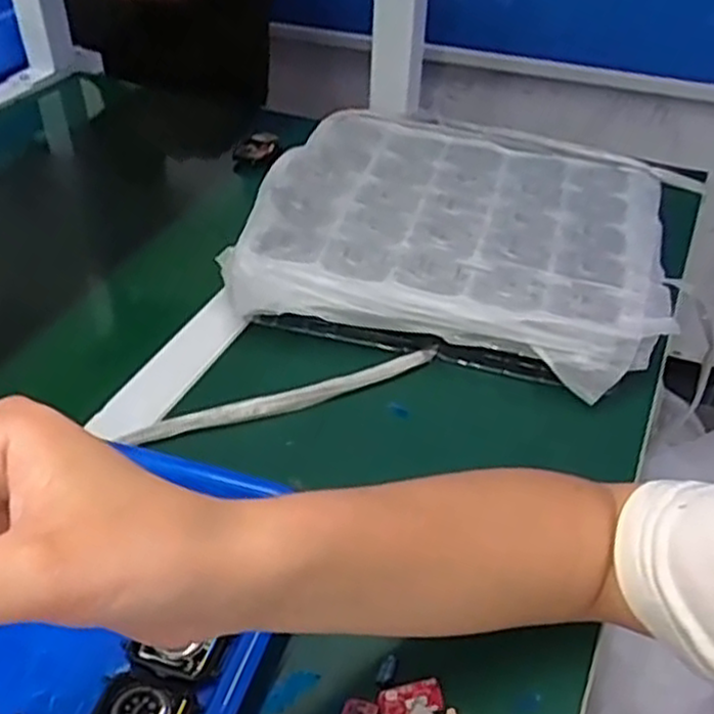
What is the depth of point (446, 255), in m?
0.58
